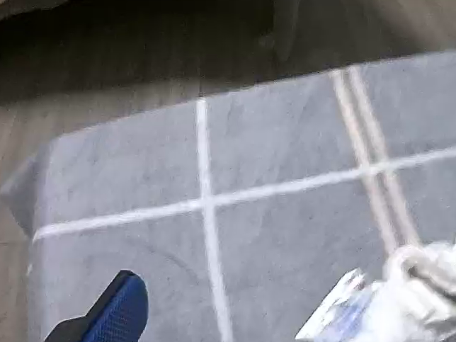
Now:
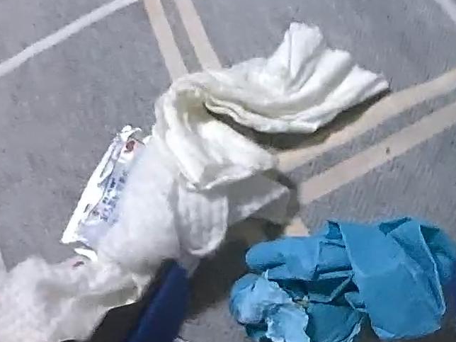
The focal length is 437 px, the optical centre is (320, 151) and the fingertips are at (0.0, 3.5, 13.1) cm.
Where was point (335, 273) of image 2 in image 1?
out of view
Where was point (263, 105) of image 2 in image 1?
[450, 277]
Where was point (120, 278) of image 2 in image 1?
out of view
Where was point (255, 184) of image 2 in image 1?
[446, 324]
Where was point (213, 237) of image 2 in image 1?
out of view
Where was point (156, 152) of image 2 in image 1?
[389, 294]
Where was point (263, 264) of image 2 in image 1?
out of view
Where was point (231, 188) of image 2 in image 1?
[437, 324]
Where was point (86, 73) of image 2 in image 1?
[319, 223]
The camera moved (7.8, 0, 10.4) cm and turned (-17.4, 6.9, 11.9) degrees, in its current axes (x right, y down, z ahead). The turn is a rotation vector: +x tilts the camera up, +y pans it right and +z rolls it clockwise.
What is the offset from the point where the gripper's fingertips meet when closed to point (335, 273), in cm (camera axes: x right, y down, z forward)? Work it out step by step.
Same point in image 1: out of view, so can't triangulate
Depth by eye ≈ 11.8 cm
Right of the camera = (x - centre x) × depth / focal length = (335 - 320) × 11.8 / 437 = 0.4 cm
Down from the camera = (y - centre y) × depth / focal length = (273 - 151) × 11.8 / 437 = 3.3 cm
Offset = (right, down, depth) - fingertips = (0.4, 3.3, 11.8) - (0.0, 3.5, 13.1) = (0.4, -0.2, -1.3) cm
Between the fingers? yes
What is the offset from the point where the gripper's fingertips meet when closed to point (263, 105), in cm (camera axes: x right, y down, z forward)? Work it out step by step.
Same point in image 1: (450, 277)
Lens distortion: too large to triangulate
Depth by eye ≈ 17.1 cm
Right of the camera = (x - centre x) × depth / focal length = (263 - 320) × 17.1 / 437 = -2.2 cm
Down from the camera = (y - centre y) × depth / focal length = (105 - 151) × 17.1 / 437 = -1.8 cm
Offset = (right, down, depth) - fingertips = (-2.2, -1.8, 17.1) - (0.0, 3.5, 13.1) = (-2.2, -5.3, 4.0) cm
Between the fingers? no
